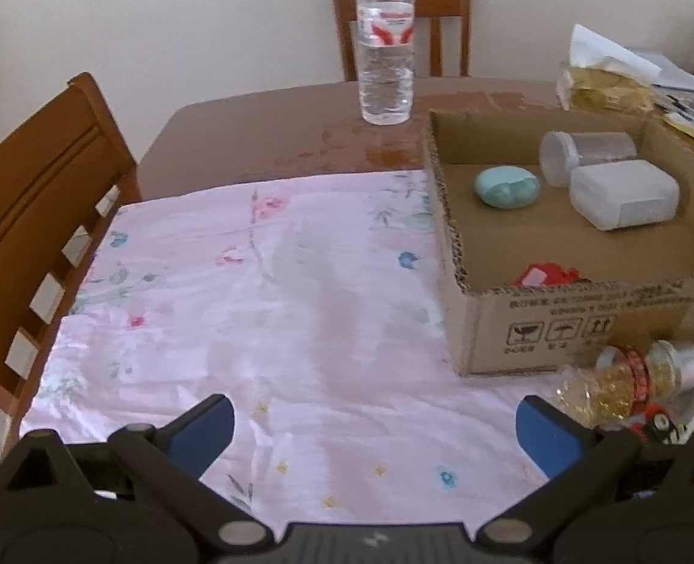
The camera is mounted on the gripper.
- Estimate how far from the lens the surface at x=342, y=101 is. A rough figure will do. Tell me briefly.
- Close to 60 cm.
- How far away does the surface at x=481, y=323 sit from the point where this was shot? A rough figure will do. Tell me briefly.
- Approximately 23 cm.
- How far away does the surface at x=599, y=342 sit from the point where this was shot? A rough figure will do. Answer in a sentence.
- It's roughly 24 cm from the lens.
